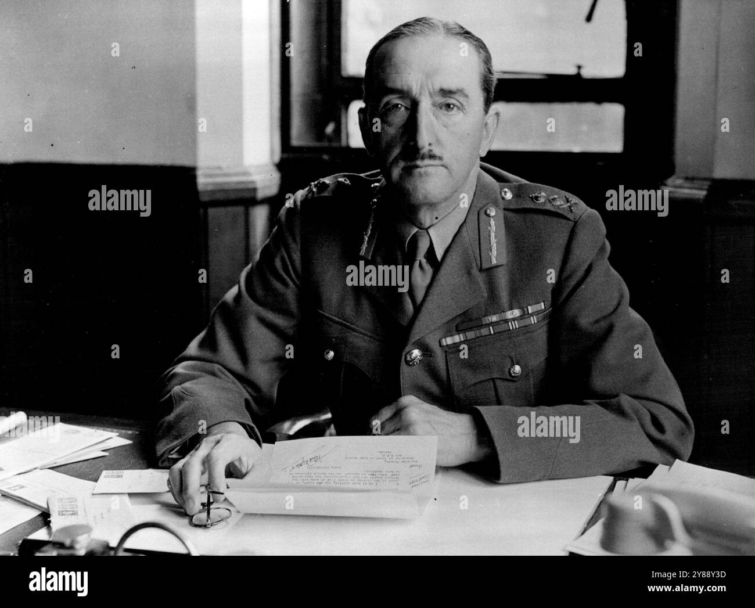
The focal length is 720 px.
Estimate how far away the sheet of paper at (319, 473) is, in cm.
96.5
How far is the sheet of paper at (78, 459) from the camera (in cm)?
116.4
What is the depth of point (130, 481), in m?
1.05
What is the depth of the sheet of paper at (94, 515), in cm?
96.4
